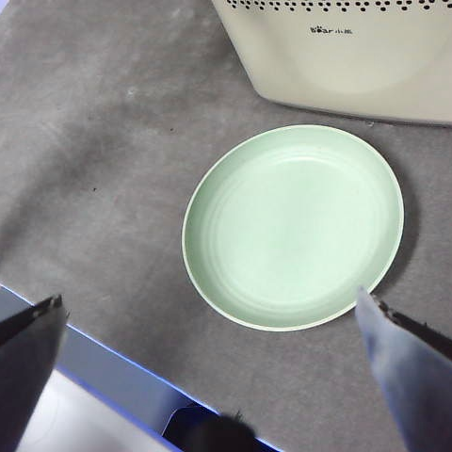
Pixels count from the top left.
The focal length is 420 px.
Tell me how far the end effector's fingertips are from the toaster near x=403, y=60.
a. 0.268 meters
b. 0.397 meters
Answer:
a
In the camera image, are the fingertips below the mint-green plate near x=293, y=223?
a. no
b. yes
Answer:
b
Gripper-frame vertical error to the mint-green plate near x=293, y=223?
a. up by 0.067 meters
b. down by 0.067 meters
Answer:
b
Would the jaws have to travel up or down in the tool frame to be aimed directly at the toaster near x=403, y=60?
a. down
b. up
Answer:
b
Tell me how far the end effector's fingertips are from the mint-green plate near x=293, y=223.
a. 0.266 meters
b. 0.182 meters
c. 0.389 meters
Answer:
a
